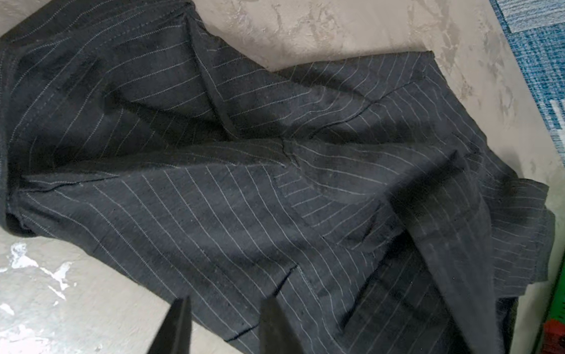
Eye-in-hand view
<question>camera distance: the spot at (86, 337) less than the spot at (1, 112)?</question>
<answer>No.</answer>
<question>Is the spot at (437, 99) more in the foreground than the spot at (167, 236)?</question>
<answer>No.</answer>
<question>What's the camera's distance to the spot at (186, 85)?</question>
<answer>About 21.8 centimeters.</answer>
